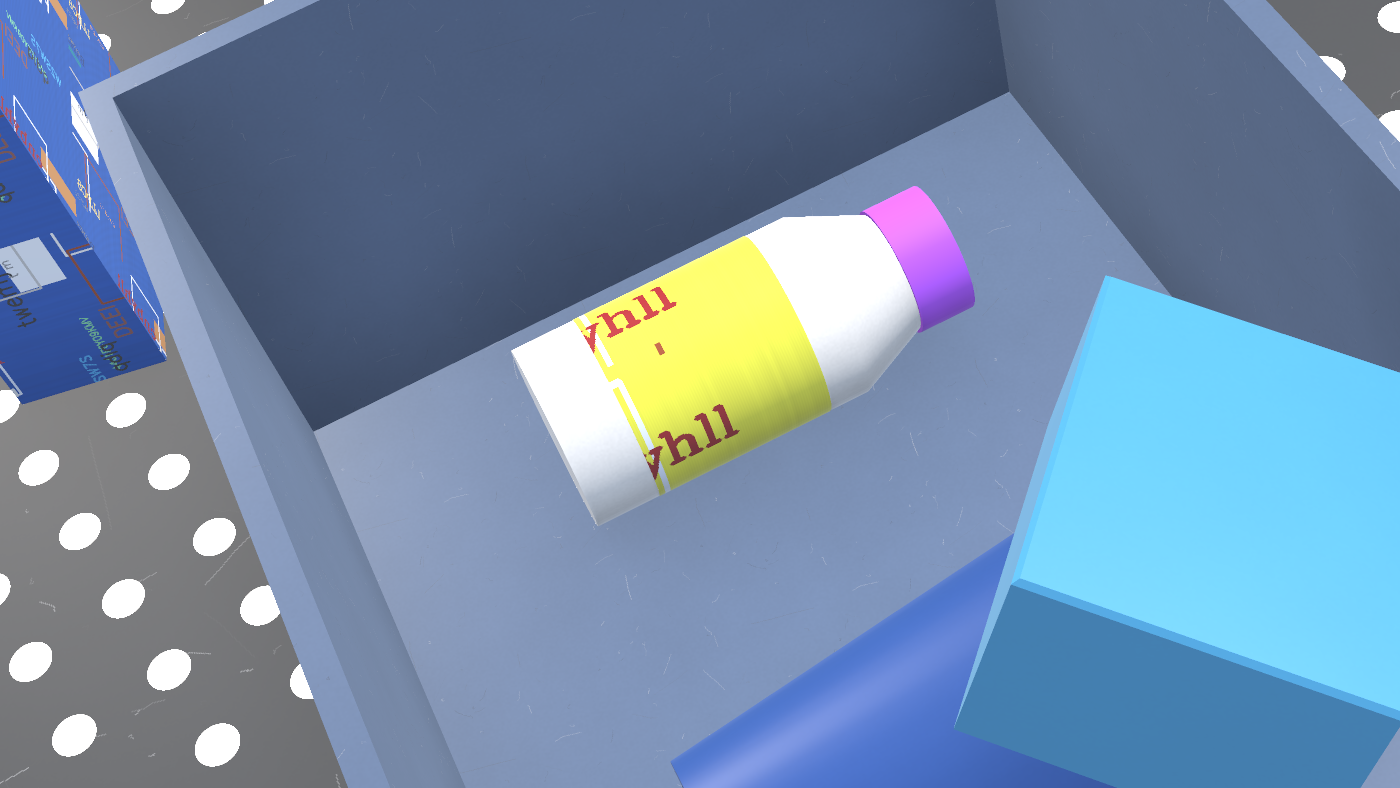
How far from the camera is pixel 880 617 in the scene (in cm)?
49.0

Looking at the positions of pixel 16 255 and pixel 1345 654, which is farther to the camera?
pixel 16 255

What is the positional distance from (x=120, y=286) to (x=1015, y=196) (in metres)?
0.21

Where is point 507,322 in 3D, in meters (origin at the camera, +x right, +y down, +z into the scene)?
(-0.046, -0.017, 0.554)

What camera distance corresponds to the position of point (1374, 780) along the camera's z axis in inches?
17.54

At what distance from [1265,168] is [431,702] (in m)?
0.21

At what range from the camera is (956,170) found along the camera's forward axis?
558 mm

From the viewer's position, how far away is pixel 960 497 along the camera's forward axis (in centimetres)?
50.3

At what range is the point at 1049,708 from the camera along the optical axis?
35.1cm

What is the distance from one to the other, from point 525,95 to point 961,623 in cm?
16.7

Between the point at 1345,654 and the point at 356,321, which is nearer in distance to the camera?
the point at 1345,654

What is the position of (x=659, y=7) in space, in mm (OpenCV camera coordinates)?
(-9, -84, 503)

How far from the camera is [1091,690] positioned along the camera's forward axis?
0.34 metres

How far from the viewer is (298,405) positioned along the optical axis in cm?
54.4

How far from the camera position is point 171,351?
0.58 meters

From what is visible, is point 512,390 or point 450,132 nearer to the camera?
point 450,132

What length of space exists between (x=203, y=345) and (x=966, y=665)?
147 millimetres
